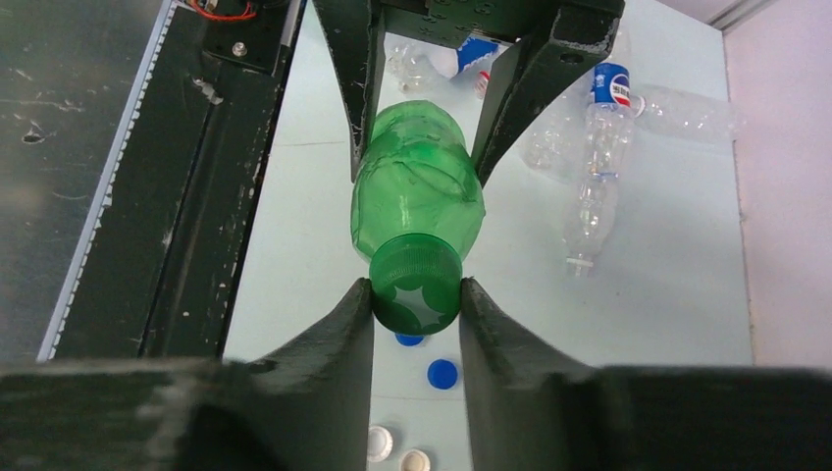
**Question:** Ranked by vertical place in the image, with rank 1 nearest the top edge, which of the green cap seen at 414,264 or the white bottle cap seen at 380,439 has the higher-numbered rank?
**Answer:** the white bottle cap

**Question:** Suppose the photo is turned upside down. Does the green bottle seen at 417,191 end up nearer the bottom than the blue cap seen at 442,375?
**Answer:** yes

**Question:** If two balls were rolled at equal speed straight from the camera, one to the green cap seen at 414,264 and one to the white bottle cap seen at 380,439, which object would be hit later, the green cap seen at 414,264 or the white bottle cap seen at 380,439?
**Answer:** the white bottle cap

